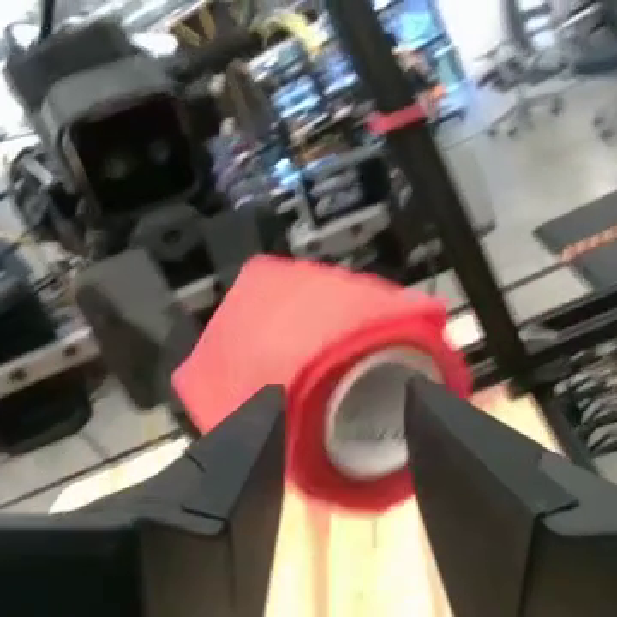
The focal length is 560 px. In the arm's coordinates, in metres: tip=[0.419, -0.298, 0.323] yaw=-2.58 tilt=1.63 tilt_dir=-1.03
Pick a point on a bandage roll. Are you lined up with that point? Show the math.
Bandage roll: pixel (345, 386)
Going straight down, the gripper lands at: (350, 410)
Offset right in the picture ~ 0.001 m
Offset up in the picture ~ 0.005 m
Picture right, in the arm's axes = (cos(yaw), sin(yaw)) = (cos(-2.58), sin(-2.58)) = (-0.846, -0.533)
Picture up, in the arm's axes = (-sin(yaw), cos(yaw)) = (0.533, -0.846)
Move = offset right * picture right + offset up * picture up = 0.001 * (-0.846, -0.533) + 0.005 * (0.533, -0.846) = (0.002, -0.005) m
Target = tip + move = (0.419, -0.298) + (0.002, -0.005) = (0.421, -0.303) m
Distance to move = sqrt(0.002**2 + (-0.005)**2) = 0.005 m
Lined up (within 0.02 m)? 0.005 < 0.02, so yes
